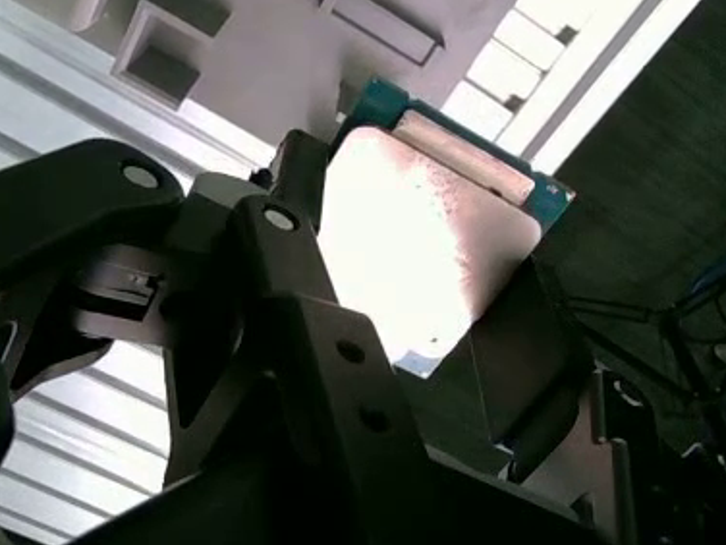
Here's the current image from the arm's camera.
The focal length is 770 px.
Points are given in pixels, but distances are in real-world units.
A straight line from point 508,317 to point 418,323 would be 19 millimeters long.
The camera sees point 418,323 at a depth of 160 millimeters.
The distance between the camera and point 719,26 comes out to 1149 millimeters.
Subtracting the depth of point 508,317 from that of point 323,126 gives 229 millimeters.
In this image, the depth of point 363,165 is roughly 141 millimeters.
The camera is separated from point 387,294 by 155 millimeters.
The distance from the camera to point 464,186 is 143 millimeters.
